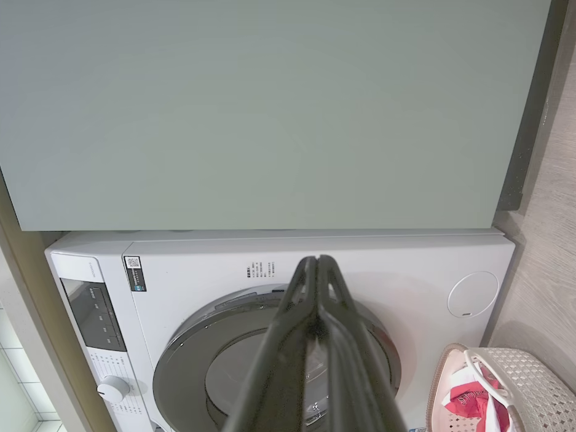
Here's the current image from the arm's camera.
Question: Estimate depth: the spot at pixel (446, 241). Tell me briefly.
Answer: Estimated at 0.544 m.

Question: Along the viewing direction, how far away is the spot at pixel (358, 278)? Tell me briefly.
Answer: 0.544 m or so.

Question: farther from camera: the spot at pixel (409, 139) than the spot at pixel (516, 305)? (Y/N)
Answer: N.

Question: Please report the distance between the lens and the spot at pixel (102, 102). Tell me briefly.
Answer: Its depth is about 0.449 m.

